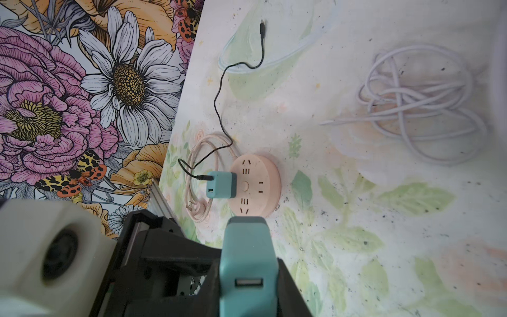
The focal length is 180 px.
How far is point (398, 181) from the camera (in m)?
0.181
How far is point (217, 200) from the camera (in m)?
0.388
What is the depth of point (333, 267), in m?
0.216
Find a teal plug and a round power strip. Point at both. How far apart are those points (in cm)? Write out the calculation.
Teal plug: at (220, 187), depth ≈ 27.9 cm
Round power strip: at (256, 200), depth ≈ 27.2 cm
Offset in the image plane ≈ 5.8 cm
Depth offset = 27.9 - 27.2 = 0.7 cm
Distance = sqrt(offset in the image plane^2 + depth offset^2) = sqrt(5.8^2 + 0.7^2) = 5.8 cm
